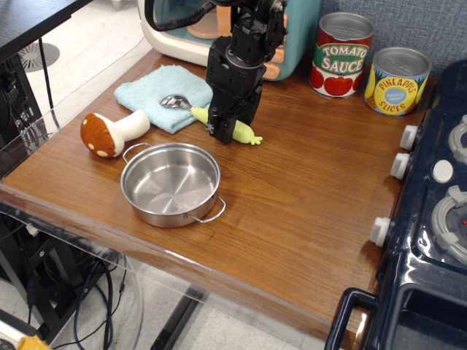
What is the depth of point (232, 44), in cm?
42.8
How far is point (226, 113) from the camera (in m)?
0.467
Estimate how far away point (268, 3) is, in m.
0.374
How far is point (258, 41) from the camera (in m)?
0.410
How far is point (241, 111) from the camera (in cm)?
52.8
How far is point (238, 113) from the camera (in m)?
0.533
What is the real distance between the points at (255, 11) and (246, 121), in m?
0.184
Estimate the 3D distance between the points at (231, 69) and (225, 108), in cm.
3.9
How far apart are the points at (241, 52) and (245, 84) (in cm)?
3.6
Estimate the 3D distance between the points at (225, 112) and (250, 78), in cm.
4.3
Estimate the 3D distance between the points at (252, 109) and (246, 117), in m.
0.018
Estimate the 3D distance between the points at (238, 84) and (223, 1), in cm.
13.4
